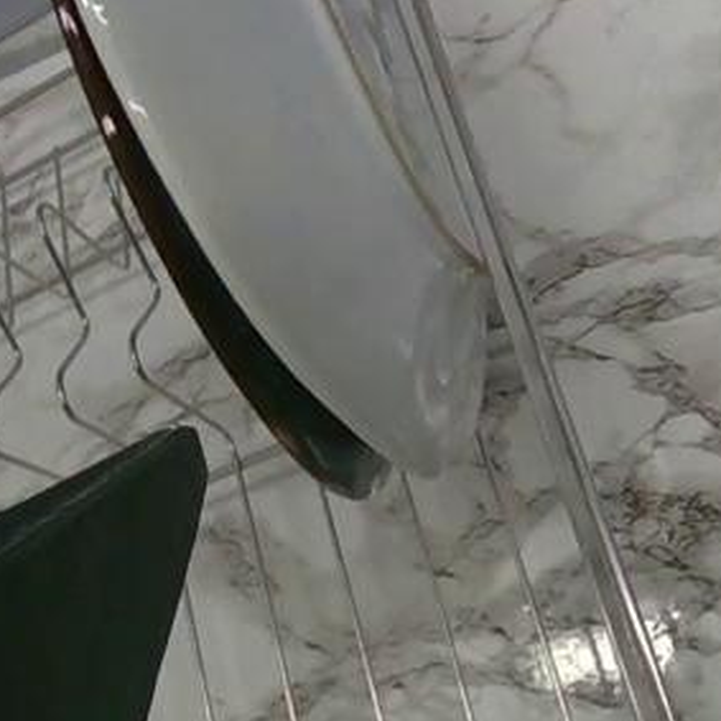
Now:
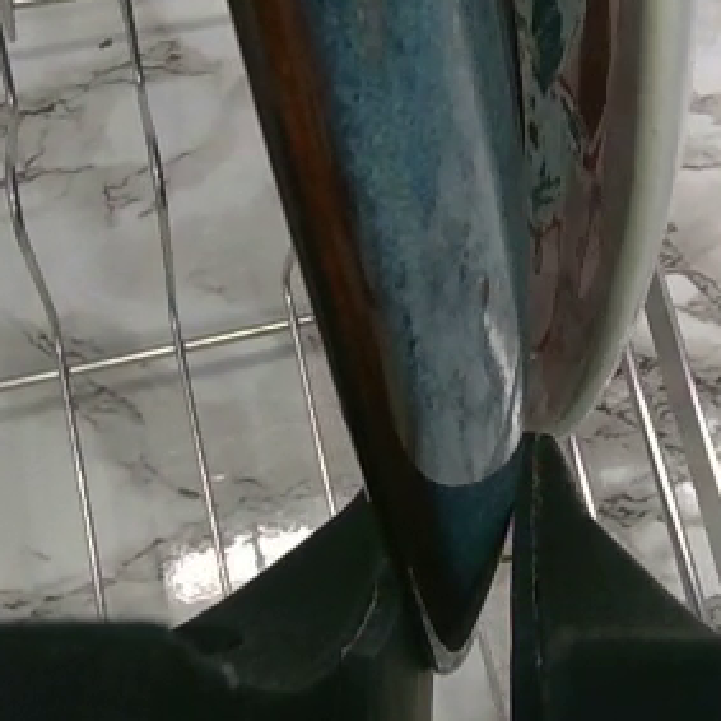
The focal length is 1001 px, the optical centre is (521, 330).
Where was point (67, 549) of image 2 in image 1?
[234, 694]
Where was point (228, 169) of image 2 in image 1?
hidden
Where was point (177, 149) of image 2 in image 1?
hidden
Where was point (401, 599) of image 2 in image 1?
on the gripper
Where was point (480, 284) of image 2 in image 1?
moved
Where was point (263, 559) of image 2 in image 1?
[366, 697]
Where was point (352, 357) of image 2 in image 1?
moved
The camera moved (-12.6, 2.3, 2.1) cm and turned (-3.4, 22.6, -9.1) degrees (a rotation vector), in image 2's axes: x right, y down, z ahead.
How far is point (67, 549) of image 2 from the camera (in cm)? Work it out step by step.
Match in image 1: (234, 694)
Lens distortion: small
Without the rotation = (234, 694) rotated by (3.4, -22.6, 9.1) degrees = (-332, 610)
Shift in x = -332 - 67 = -399 px
Pixels from centre = -332 - 521 = -853 px
Depth = (focal length * move right - pixels from centre * move ahead) / shift = (1001 * (-12.6) - (-853) * 2.1) / (-399) = (-12612.6 - (-1791.3)) / (-399) = -10821.3 / (-399) = 27.1 cm
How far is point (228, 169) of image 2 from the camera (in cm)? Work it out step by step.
Match in image 1: hidden, so can't triangulate
Estimated depth ~ 30.2 cm
